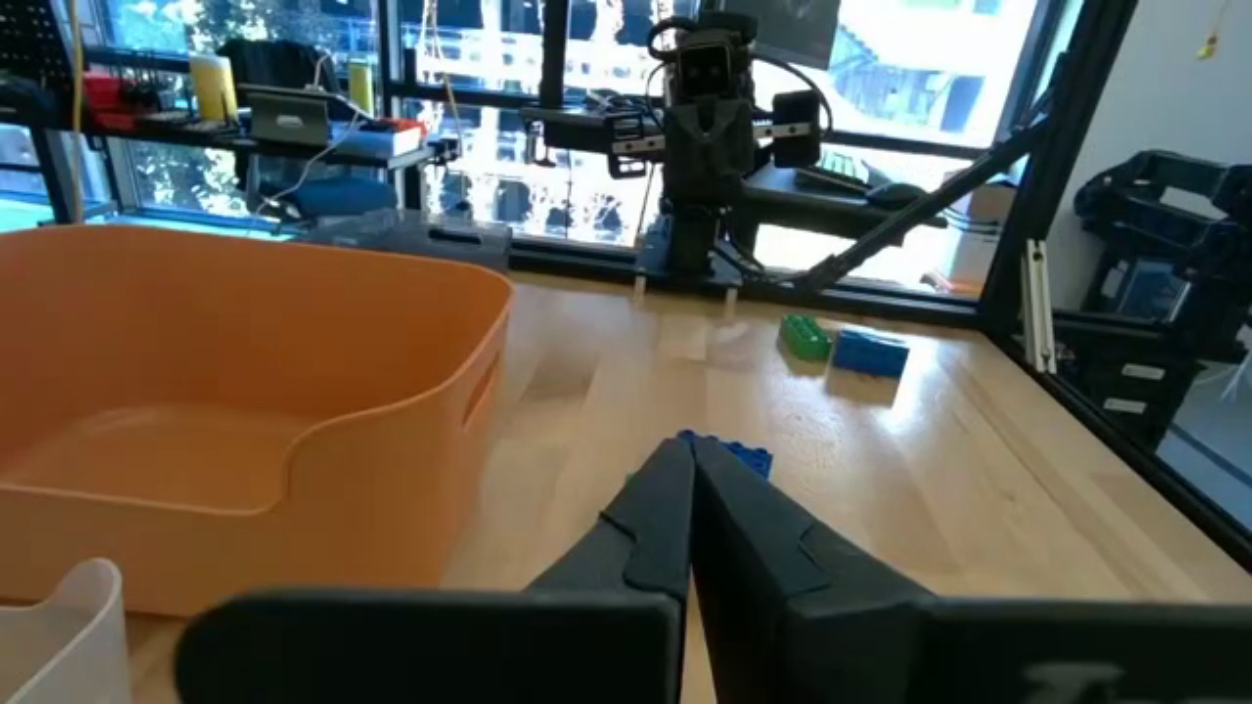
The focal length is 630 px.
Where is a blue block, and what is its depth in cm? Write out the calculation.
Position in the image: (871, 352)
Endpoints: (836, 346), (907, 360)
Size in the image = sqrt((907 - 836)^2 + (360 - 346)^2) = 72 px
True size: about 6.6 cm
Distance from the camera = focal length * true size / size in the image = 630 * 6.6 / 72 = 57.8 cm
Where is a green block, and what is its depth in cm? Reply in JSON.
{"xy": [806, 339], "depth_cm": 61.3}
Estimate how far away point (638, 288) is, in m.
0.736
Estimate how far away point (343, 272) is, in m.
0.371
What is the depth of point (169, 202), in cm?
340.5
